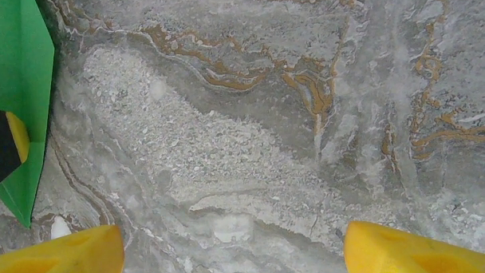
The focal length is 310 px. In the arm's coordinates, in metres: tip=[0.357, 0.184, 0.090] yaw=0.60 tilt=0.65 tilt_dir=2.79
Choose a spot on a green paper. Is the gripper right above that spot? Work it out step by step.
Green paper: at (14, 49)
Going straight down, the gripper lands at: (290, 199)
Error right in the image ≈ -0.207 m
Error up in the image ≈ 0.104 m
Image right, in the arm's axes = (cos(yaw), sin(yaw)) = (cos(0.60), sin(0.60)) = (0.825, 0.565)
Image up, in the arm's axes = (-sin(yaw), cos(yaw)) = (-0.565, 0.825)
Move = error right × image right + error up × image up = -0.207 × (0.825, 0.565) + 0.104 × (-0.565, 0.825) = (-0.230, -0.031) m
Target = tip + move = (0.357, 0.184) + (-0.230, -0.031) = (0.127, 0.153) m
Distance to move = √((-0.230)² + (-0.031)²) = 0.232 m
Lined up (within 0.02 m)? 0.232 ≥ 0.02, so no
